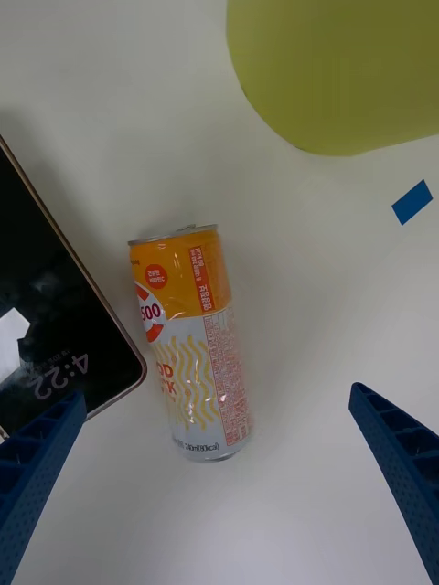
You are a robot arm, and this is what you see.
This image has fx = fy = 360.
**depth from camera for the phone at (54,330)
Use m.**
0.182 metres

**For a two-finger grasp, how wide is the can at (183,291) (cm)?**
4.6 centimetres

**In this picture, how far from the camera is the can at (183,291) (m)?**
0.186 metres

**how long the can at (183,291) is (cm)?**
12.9 centimetres

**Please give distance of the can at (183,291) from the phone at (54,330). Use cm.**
6.9 centimetres

